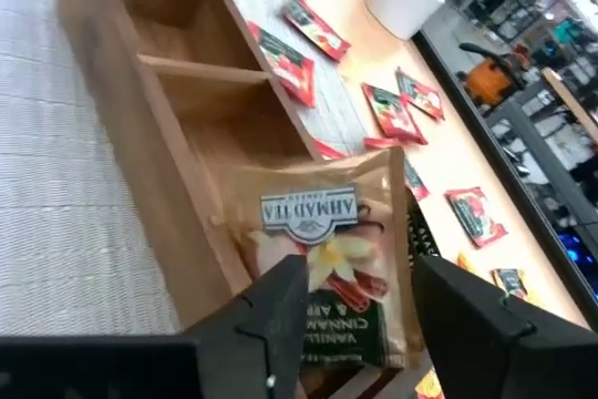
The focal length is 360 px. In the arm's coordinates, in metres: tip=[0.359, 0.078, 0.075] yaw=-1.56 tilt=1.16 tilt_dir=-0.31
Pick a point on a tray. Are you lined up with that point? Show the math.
Tray: at (181, 144)
Going straight down, the gripper lands at: (349, 270)
Error right in the image ≈ -0.057 m
Error up in the image ≈ 0.047 m
Image right, in the arm's axes = (cos(yaw), sin(yaw)) = (cos(-1.56), sin(-1.56)) = (0.011, -1.000)
Image up, in the arm's axes = (-sin(yaw), cos(yaw)) = (1.000, 0.011)
Move = error right · image right + error up · image up = -0.057 · (0.011, -1.000) + 0.047 · (1.000, 0.011) = (0.046, 0.058) m
Goal = tip + move = (0.359, 0.078) + (0.046, 0.058) = (0.405, 0.136) m
Length of the move = √(0.046² + 0.058²) = 0.074 m
Lined up (within 0.02 m)? 0.074 ≥ 0.02, so no
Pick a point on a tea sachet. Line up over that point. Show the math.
Tea sachet: at (325, 261)
Going straight down, the gripper lands at: (349, 270)
Error right in the image ≈ -0.005 m
Error up in the image ≈ 0.004 m
Image right, in the arm's axes = (cos(yaw), sin(yaw)) = (cos(-1.56), sin(-1.56)) = (0.011, -1.000)
Image up, in the arm's axes = (-sin(yaw), cos(yaw)) = (1.000, 0.011)
Move = error right · image right + error up · image up = -0.005 · (0.011, -1.000) + 0.004 · (1.000, 0.011) = (0.004, 0.005) m
Goal = tip + move = (0.359, 0.078) + (0.004, 0.005) = (0.363, 0.083) m
Length of the move = √(0.004² + 0.005²) = 0.006 m
Lined up already (within 0.02 m)? 0.006 < 0.02, so yes
